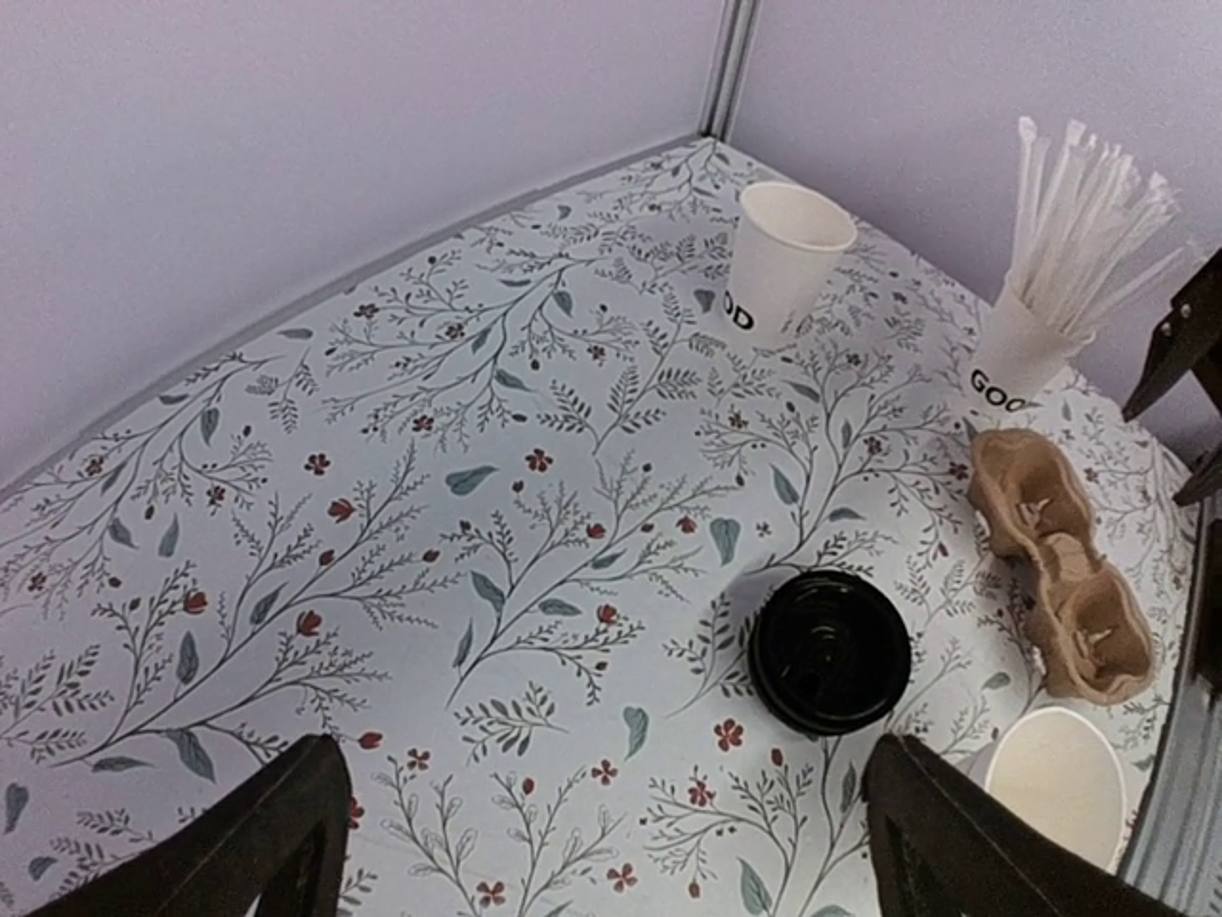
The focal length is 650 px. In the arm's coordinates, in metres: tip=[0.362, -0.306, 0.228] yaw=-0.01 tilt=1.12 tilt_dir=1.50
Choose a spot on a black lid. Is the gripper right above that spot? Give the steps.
Black lid: pixel (829, 654)
Spot straight below the gripper: (546, 848)
Error right in the image ≈ 0.148 m
Error up in the image ≈ 0.098 m
Image right, in the arm's axes = (cos(yaw), sin(yaw)) = (cos(-0.01), sin(-0.01)) = (1.000, -0.010)
Image up, in the arm's axes = (-sin(yaw), cos(yaw)) = (0.010, 1.000)
Move = error right × image right + error up × image up = 0.148 × (1.000, -0.010) + 0.098 × (0.010, 1.000) = (0.149, 0.097) m
Target = tip + move = (0.362, -0.306) + (0.149, 0.097) = (0.511, -0.209) m
Length of the move = √(0.149² + 0.097²) = 0.178 m
Lined up (within 0.02 m)? 0.178 ≥ 0.02, so no
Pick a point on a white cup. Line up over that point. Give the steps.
White cup: pixel (766, 287)
Spot straight below the gripper: (546, 848)
Error right in the image ≈ 0.136 m
Error up in the image ≈ 0.349 m
Image right, in the arm's axes = (cos(yaw), sin(yaw)) = (cos(-0.01), sin(-0.01)) = (1.000, -0.010)
Image up, in the arm's axes = (-sin(yaw), cos(yaw)) = (0.010, 1.000)
Move = error right × image right + error up × image up = 0.136 × (1.000, -0.010) + 0.349 × (0.010, 1.000) = (0.139, 0.348) m
Target = tip + move = (0.362, -0.306) + (0.139, 0.348) = (0.501, 0.042) m
Length of the move = √(0.139² + 0.348²) = 0.375 m
Lined up to begin with (within 0.02 m)? 0.375 ≥ 0.02, so no
